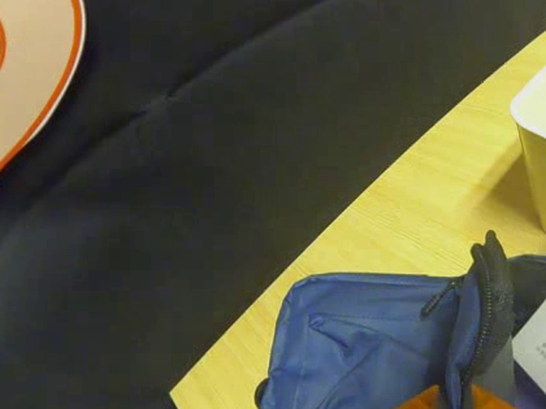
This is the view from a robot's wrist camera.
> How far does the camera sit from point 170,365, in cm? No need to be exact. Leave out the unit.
54
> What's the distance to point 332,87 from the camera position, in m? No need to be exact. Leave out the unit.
0.47
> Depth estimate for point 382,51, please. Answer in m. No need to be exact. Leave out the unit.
0.47
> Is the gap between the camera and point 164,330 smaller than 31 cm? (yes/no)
no
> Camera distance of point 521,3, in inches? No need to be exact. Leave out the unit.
22
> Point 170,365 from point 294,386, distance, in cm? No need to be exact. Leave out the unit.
27
